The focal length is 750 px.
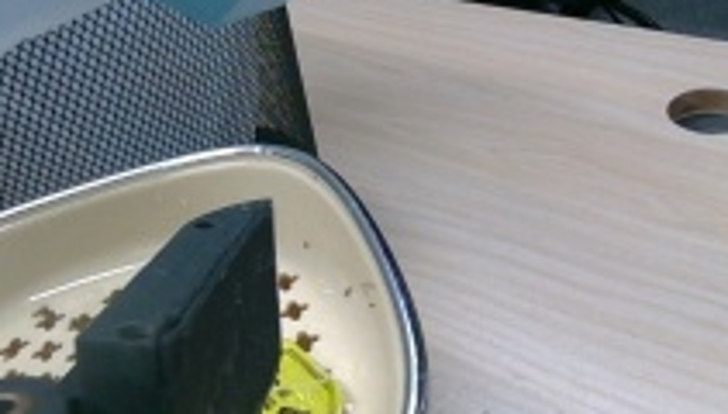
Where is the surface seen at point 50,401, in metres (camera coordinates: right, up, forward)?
(-0.026, -0.017, 0.067)

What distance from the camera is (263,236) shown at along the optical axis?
0.097 m

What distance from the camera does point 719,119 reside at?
0.407 meters

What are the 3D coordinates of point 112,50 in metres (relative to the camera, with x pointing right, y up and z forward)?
(-0.084, 0.053, 0.265)

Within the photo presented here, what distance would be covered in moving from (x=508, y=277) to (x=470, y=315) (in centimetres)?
2.8

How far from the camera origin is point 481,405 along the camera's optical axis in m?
0.290

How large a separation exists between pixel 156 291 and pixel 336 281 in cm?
12.7

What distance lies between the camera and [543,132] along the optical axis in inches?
16.72

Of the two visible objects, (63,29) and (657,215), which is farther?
(657,215)

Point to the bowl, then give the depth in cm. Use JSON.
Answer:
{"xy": [401, 301], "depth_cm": 15.8}

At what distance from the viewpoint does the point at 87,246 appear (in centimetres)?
22.8

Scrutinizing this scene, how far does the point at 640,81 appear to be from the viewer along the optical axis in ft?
1.468

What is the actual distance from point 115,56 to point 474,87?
0.872ft

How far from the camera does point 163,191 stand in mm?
227

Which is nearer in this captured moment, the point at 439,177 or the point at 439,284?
the point at 439,284

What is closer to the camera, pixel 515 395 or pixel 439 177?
pixel 515 395

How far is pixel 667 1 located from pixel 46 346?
1.931m

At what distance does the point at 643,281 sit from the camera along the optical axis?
0.320 m
